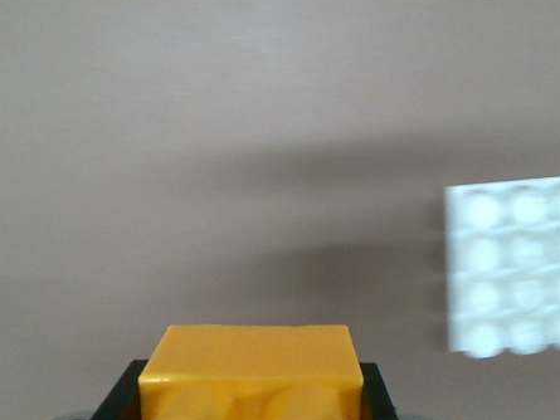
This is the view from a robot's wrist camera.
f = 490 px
What's the depth of the surface at column 102, row 130 in this frame? Somewhere near 0.337 meters.
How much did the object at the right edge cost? The photo can't show what it cost.
From where the camera stands, is the surface at column 175, row 308 or the yellow block at column 248, row 377 closer? The yellow block at column 248, row 377.
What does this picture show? A close view of a plain greyish-brown surface, with a glossy yellow block between dark gripper fingers at the bottom and a pale, bumpy object at the right edge.
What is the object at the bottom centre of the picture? A yellow plastic toy block.
